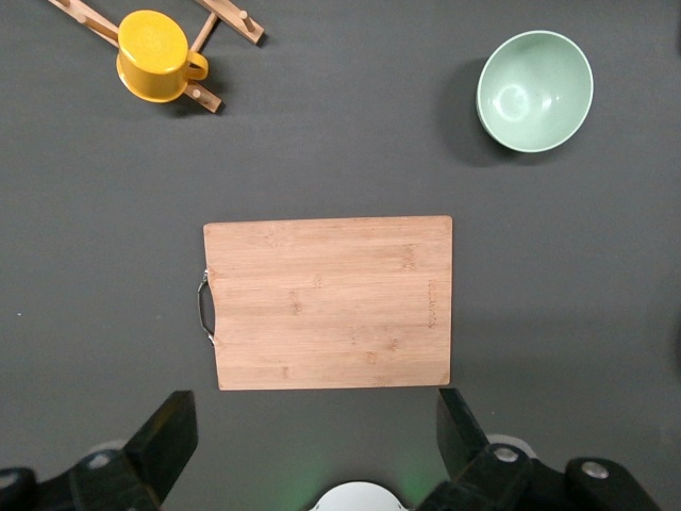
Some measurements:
Depth-wise, the spot at pixel x=565, y=477 or the spot at pixel x=530, y=223: which comes first?

The spot at pixel x=565, y=477

Depth to the spot at pixel x=558, y=372, please. Answer in cm.

58.9 cm

The spot at pixel x=251, y=433 is how far from the camera in cm?

60.9 cm

Where along the depth axis is the spot at pixel x=655, y=406, counting from the camera in cm?

59.7 cm

